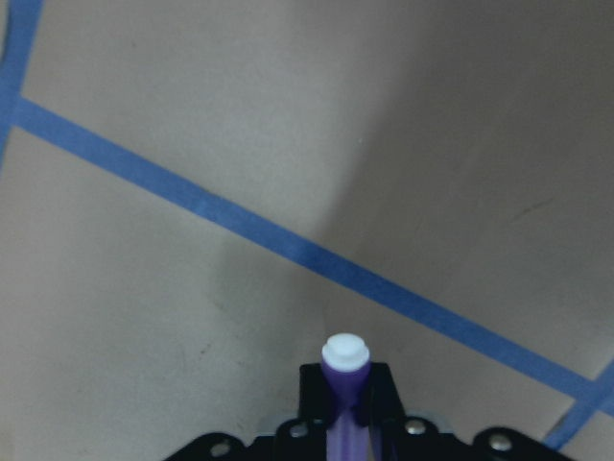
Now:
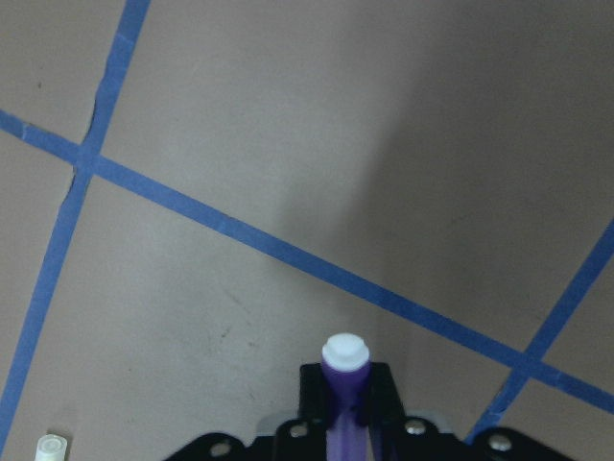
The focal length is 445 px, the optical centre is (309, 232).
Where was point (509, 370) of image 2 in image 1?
[572, 401]
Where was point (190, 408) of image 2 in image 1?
[159, 438]
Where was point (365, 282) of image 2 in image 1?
[397, 288]
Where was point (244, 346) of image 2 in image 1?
[230, 365]
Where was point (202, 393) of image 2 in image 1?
[175, 420]
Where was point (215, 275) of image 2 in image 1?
[191, 272]
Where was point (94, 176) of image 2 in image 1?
[15, 128]
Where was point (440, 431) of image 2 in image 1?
on the gripper
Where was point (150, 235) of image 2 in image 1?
[99, 216]
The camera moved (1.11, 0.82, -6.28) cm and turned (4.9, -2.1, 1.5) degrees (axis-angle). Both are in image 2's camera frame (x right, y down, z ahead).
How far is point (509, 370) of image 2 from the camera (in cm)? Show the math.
In image 1: (572, 401)
Lens distortion: small
Without the rotation = (572, 401) rotated by (-4.9, 2.1, -1.5) degrees = (610, 443)
Shift in x = 610 - 509 = 101 px
Pixels from centre = 610 - 309 = 301 px
Depth = (focal length * move right - pixels from centre * move ahead) / shift = (445 * 1.11 - 301 * (-6.28)) / 101 = (493.95 - (-1890.28)) / 101 = 2384.23 / 101 = 23.6 cm
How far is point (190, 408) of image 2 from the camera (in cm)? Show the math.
In image 1: (159, 438)
Lens distortion: small
Without the rotation = (159, 438) rotated by (-4.9, 2.1, -1.5) degrees = (177, 487)
Shift in y = 487 - 408 = 79 px
Pixels from centre = 487 - 232 = 255 px
Depth = (focal length * move down - pixels from centre * move ahead) / shift = (445 * 0.82 - 255 * (-6.28)) / 79 = (364.9 - (-1601.4)) / 79 = 1966.3 / 79 = 24.9 cm
